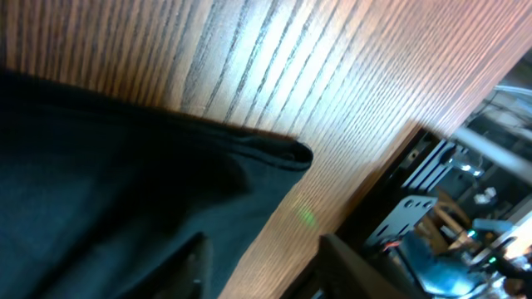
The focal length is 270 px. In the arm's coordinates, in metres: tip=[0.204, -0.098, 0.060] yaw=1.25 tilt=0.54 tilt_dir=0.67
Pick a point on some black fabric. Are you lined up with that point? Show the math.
Black fabric: at (128, 178)
Where the gripper would land: (211, 149)
Error right in the image ≈ -0.040 m
Error up in the image ≈ -0.004 m
Image right, in the arm's axes = (cos(yaw), sin(yaw)) = (cos(1.25), sin(1.25)) = (0.315, 0.949)
Image up, in the arm's axes = (-sin(yaw), cos(yaw)) = (-0.949, 0.315)
Move = error right × image right + error up × image up = -0.040 × (0.315, 0.949) + (-0.004) × (-0.949, 0.315) = (-0.009, -0.039) m
Goal = tip + move = (0.204, -0.098) + (-0.009, -0.039) = (0.195, -0.137) m
Length of the move = √((-0.009)² + (-0.039)²) = 0.040 m
Lined up (within 0.02 m)? 0.040 ≥ 0.02, so no
